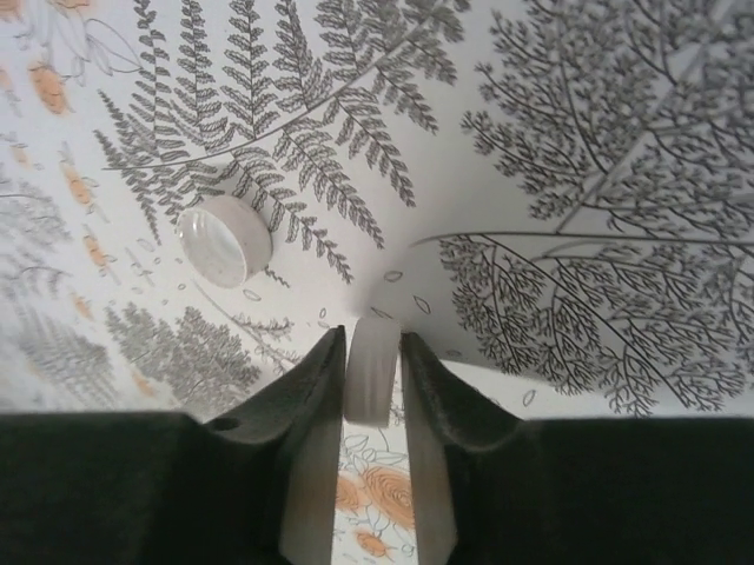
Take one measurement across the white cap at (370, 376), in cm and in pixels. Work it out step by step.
Real size ≈ 3.2 cm
Opposite edges: (363, 424), (379, 317)
Size in pixels = sqrt((379 - 363)^2 + (424 - 317)^2) = 108 px
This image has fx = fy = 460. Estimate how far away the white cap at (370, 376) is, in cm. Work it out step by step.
Distance = focal length * real size / size in pixels = 460 * 3.2 / 108 = 13.6 cm
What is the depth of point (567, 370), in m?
0.126
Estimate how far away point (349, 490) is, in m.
0.220
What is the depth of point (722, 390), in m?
0.107
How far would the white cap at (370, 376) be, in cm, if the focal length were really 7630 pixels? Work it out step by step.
Distance = focal length * real size / size in pixels = 7630 * 3.2 / 108 = 226.1 cm
